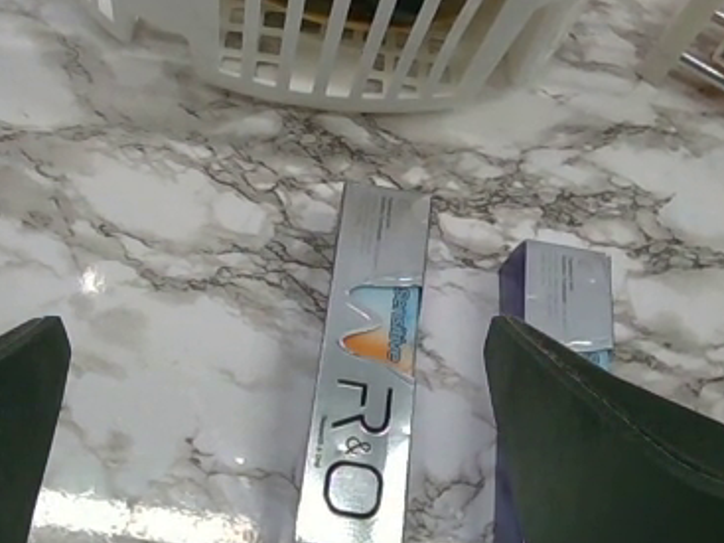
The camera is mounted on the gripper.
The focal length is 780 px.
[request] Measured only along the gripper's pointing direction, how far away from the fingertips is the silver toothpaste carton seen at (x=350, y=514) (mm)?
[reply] 40
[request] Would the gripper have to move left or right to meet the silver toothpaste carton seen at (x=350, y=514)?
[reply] right
